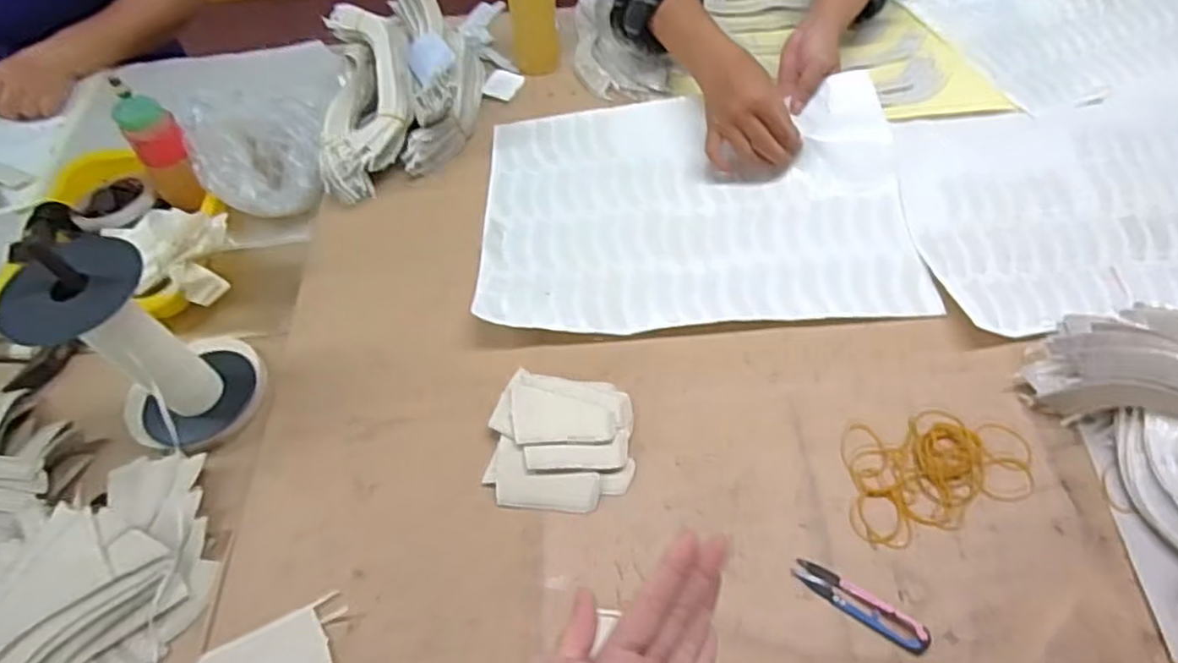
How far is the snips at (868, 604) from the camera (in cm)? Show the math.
Edges: (794, 565), (929, 647)
Physical size ≈ 11.3 cm
Size in the image = √((929 - 794)² + (647 - 565)²) = 158 px
Focal length ≈ 680 px
Distance from the camera = focal length · physical size / size in the image = 680 · 11.3 / 158 = 48.6 cm
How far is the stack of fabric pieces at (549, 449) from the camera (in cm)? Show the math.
Edges: (483, 472), (635, 472)
Physical size ≈ 12.5 cm
Size in the image = 635 - 483 = 152 px
Distance from the camera = focal length · physical size / size in the image = 680 · 12.5 / 152 = 55.9 cm
